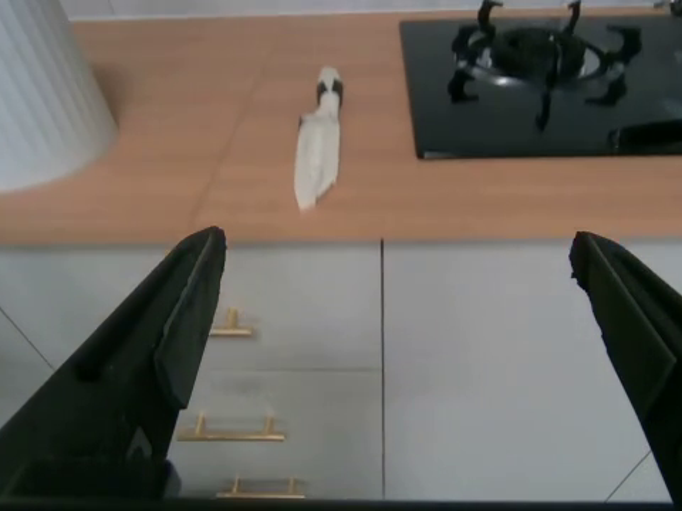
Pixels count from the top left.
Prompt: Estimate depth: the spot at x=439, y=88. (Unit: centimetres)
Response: 53.7 cm

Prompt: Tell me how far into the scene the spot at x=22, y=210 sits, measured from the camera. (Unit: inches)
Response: 16.3 in

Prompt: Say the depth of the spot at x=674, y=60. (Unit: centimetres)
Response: 57.1 cm

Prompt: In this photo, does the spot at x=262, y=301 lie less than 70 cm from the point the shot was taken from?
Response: Yes

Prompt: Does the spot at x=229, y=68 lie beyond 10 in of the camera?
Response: Yes

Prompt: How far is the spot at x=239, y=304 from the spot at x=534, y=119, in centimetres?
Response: 36.0 cm

